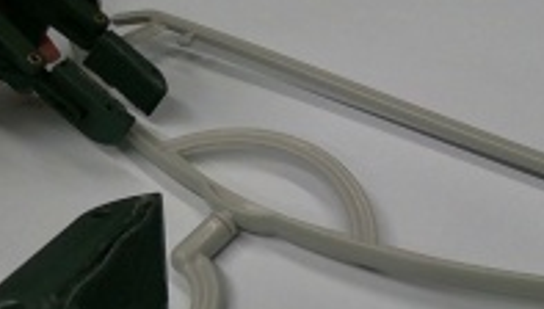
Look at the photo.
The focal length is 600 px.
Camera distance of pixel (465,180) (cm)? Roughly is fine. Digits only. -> 26
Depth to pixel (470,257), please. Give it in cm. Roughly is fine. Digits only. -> 23
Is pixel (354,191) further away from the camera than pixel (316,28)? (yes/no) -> no
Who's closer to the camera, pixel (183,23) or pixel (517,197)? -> pixel (517,197)
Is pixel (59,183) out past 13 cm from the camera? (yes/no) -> yes
